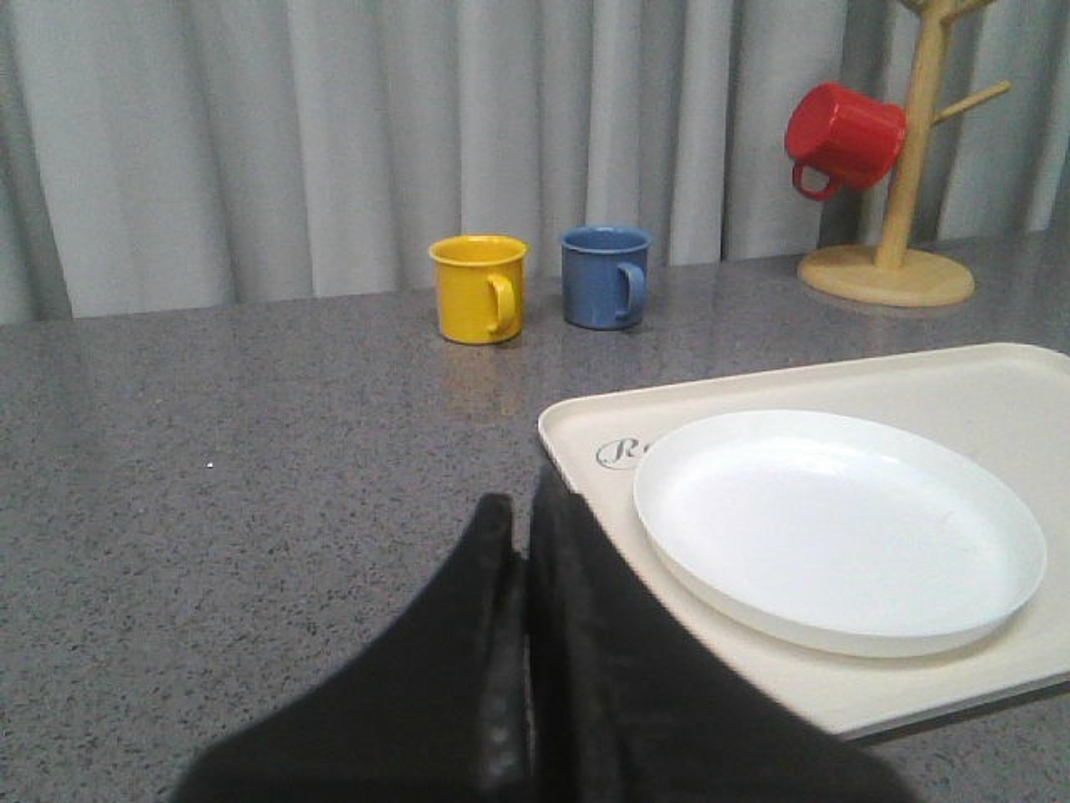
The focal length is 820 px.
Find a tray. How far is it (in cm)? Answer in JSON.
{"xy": [993, 402], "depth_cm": 53.9}
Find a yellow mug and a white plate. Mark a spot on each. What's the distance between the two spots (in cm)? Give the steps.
Yellow mug: pixel (477, 266), depth: about 61.4 cm
White plate: pixel (841, 534), depth: about 40.2 cm
Offset across the image: about 24.8 cm
Depth offset = 61.4 - 40.2 = 21.2 cm
Straight-line distance = sqrt(offset across the image^2 + depth offset^2) = sqrt(24.8^2 + 21.2^2) = 32.6 cm
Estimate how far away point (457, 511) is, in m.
0.431
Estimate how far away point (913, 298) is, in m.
0.711
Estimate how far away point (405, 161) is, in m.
0.739
